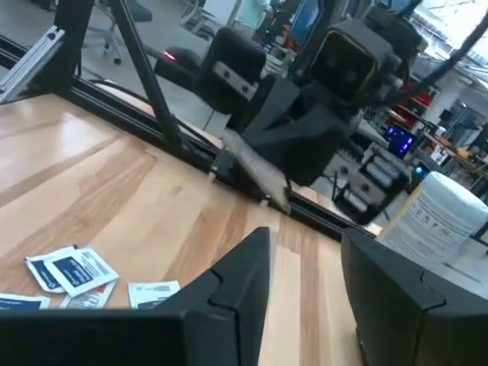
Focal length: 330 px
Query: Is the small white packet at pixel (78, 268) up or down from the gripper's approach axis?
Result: down
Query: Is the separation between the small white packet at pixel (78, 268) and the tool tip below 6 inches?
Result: no
